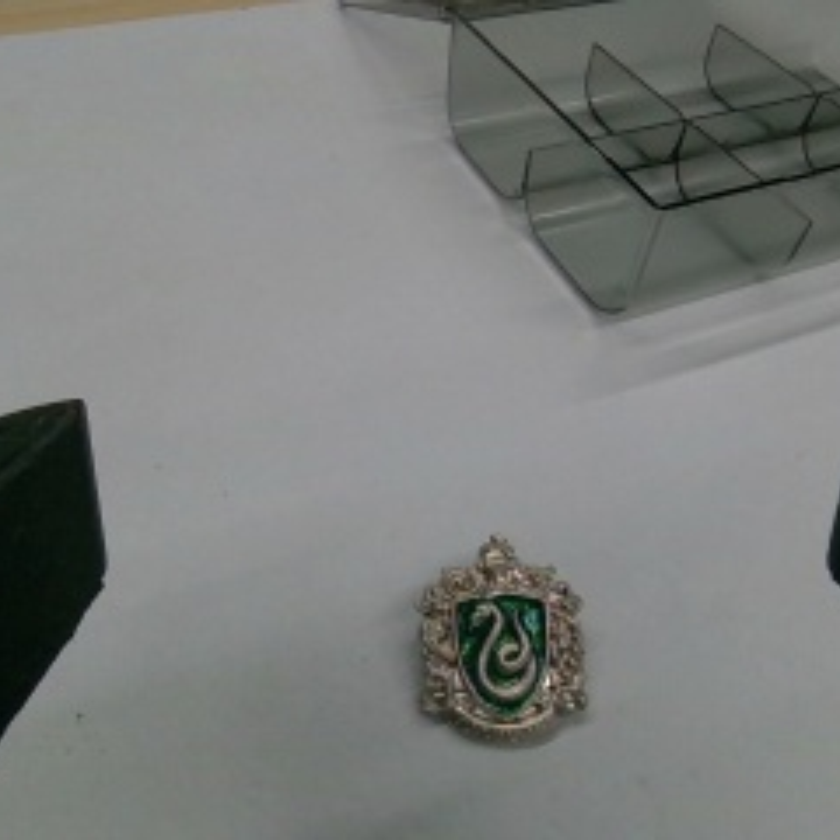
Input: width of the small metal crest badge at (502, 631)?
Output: 0.032 m.
